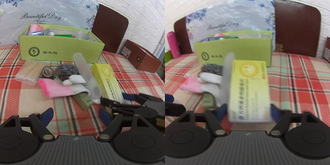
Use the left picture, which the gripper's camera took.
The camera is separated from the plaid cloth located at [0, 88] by 17.2 cm.
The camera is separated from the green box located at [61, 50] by 28.6 cm.
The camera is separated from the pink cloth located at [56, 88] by 19.4 cm.
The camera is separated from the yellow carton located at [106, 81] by 24.1 cm.
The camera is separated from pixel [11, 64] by 23.5 cm.
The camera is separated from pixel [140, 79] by 41.8 cm.
